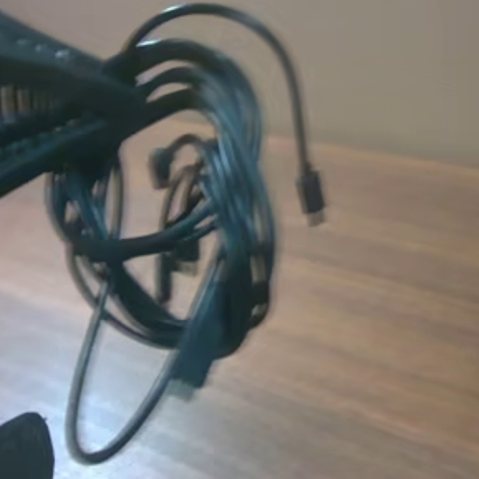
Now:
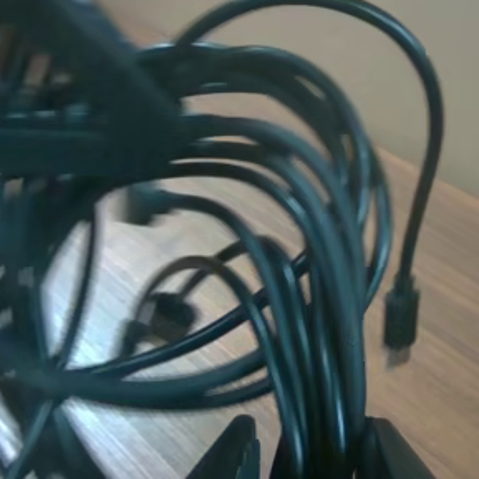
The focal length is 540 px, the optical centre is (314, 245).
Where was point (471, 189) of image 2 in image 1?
[397, 151]
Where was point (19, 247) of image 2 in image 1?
moved
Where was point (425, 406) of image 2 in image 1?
[411, 345]
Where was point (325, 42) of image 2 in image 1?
hidden
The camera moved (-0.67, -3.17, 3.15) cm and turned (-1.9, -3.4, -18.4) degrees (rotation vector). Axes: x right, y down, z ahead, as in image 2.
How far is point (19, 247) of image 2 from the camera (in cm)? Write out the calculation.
In image 1: it moved, so can't triangulate
Estimated depth ≈ 11.7 cm
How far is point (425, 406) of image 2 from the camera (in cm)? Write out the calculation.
In image 1: (411, 345)
Lens distortion: small
Without the rotation = (411, 345) rotated by (1.9, 3.4, 18.4) degrees = (409, 358)
Parallax in y = 358 - 406 = -48 px
Pixels from centre = 358 - 245 = 113 px
Depth = (focal length * move down - pixels from centre * move ahead) / parallax = (540 * (-3.17) - 113 * 3.15) / (-48) = (-1711.8 - 355.95) / (-48) = -2067.75 / (-48) = 43.1 cm
